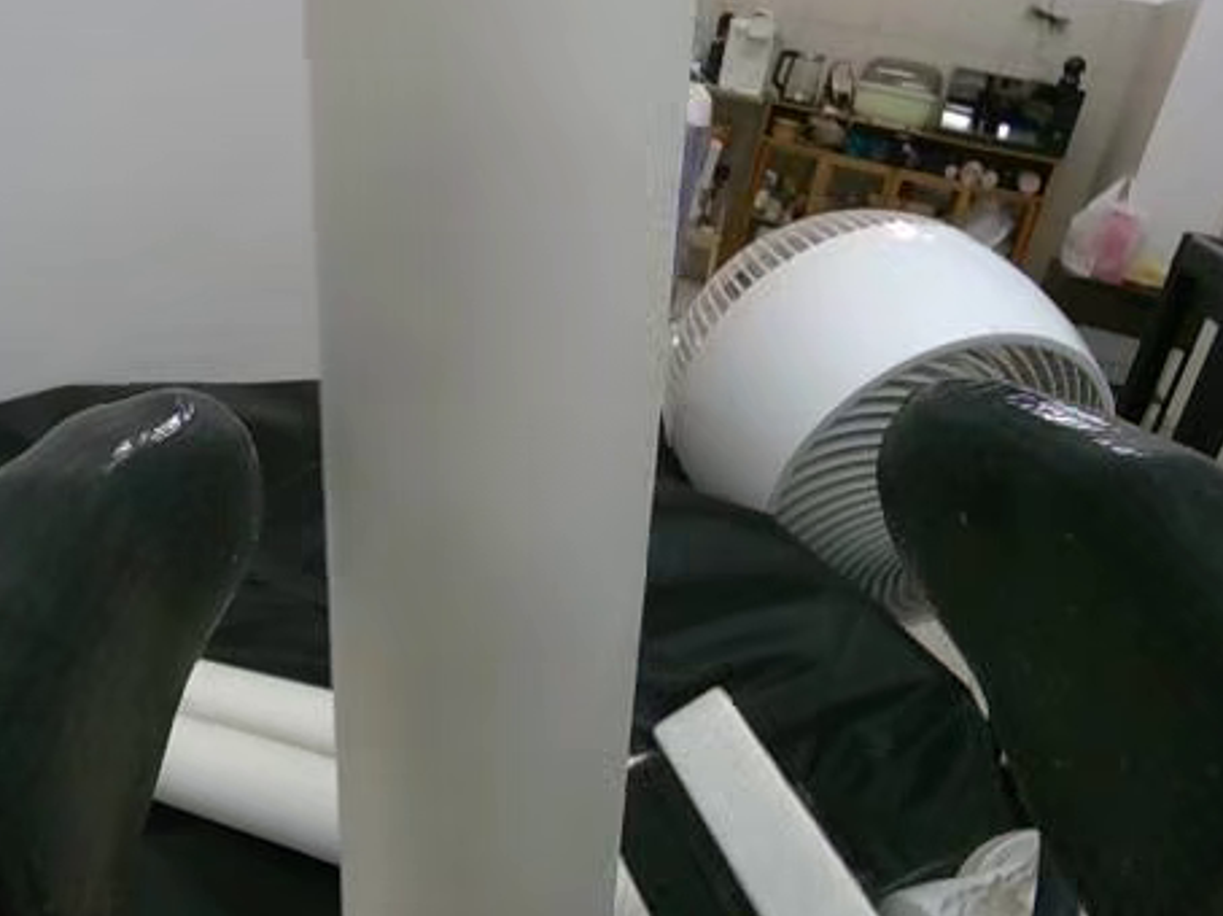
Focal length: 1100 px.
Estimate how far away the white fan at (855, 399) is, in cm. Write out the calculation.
Physical span ≈ 23.9 cm
Opposite edges: (752, 505), (996, 257)
Apparent span = √((996 − 752)² + (505 − 257)²) = 348 px
Distance from the camera = focal length × physical span ÷ apparent span = 1100 × 23.9 ÷ 348 = 75.5 cm
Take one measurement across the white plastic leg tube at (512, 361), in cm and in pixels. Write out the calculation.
Physical span ≈ 2.9 cm
Opposite edges: (321, 361), (658, 361)
Apparent span = 658 − 321 = 337 px
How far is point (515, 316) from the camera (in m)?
0.088
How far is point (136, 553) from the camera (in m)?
0.074
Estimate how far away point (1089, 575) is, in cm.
7.3
